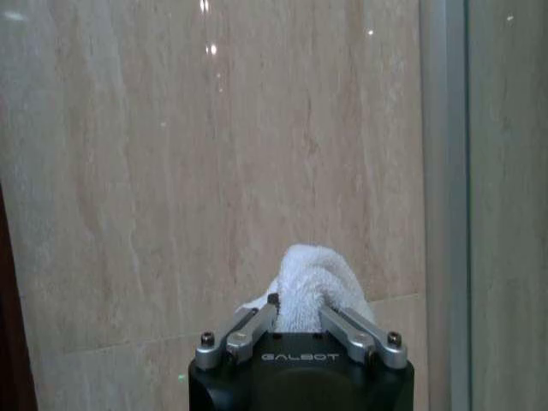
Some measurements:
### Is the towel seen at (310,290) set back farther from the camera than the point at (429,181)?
No

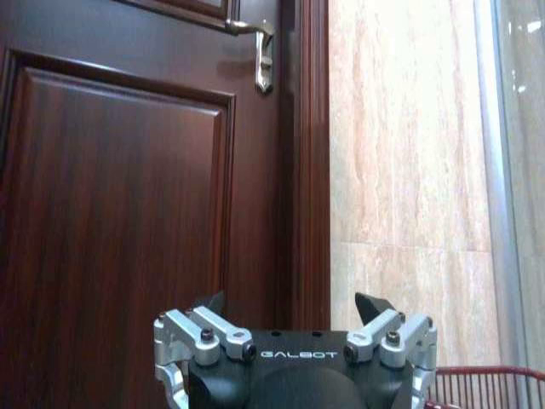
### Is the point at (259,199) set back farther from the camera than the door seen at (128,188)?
Yes

